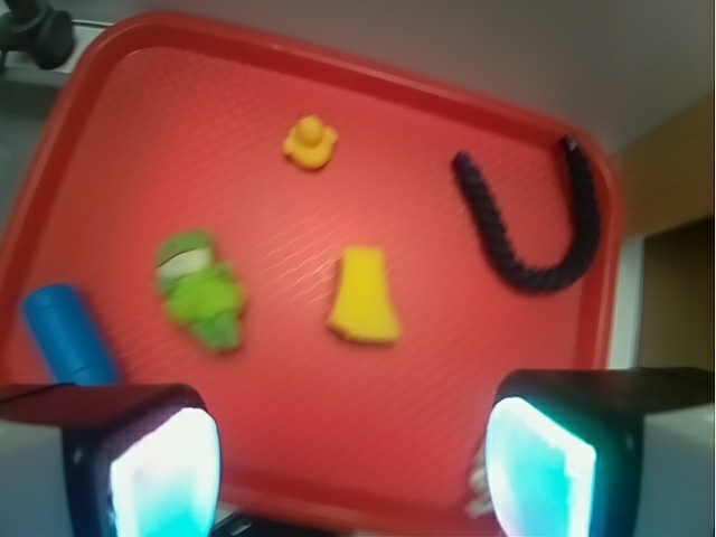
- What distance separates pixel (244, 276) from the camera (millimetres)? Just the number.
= 266
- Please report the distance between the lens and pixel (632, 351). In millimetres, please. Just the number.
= 286
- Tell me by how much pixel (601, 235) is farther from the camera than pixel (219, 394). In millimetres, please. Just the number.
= 42
